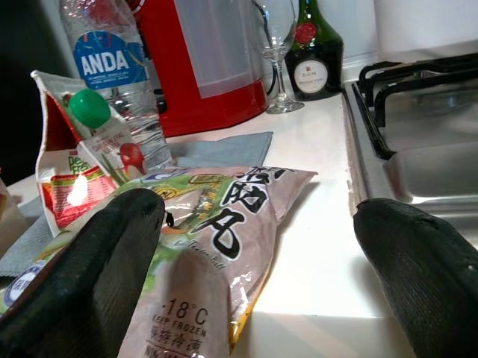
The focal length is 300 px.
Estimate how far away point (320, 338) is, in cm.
12.5
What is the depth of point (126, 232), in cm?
7.2
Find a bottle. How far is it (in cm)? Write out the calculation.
Pixel: (314, 56)
Opposite edges: (290, 49), (342, 52)
Span in the image = sqrt((342 - 290)^2 + (52 - 49)^2) = 52 px
Physical span: about 8.3 cm
Depth = focal length * physical span / span in the image = 300 * 8.3 / 52 = 47.9 cm
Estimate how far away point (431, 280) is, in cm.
6.5
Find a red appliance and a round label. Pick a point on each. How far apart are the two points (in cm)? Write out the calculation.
Red appliance: at (205, 59), depth: about 43.5 cm
Round label: at (311, 74), depth: about 48.3 cm
Offset in the image plane: about 16.7 cm
Depth offset = 48.3 - 43.5 = 4.8 cm
Distance = sqrt(offset in the image plane^2 + depth offset^2) = sqrt(16.7^2 + 4.8^2) = 17.4 cm
